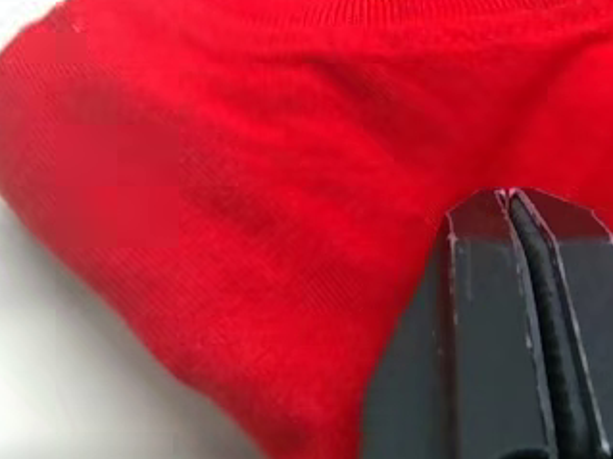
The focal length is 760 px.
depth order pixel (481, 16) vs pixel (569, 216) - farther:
pixel (481, 16)
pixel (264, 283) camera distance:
8.8 cm
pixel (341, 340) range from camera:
8.6 cm
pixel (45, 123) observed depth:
9.9 cm
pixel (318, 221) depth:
9.0 cm
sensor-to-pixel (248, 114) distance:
9.6 cm
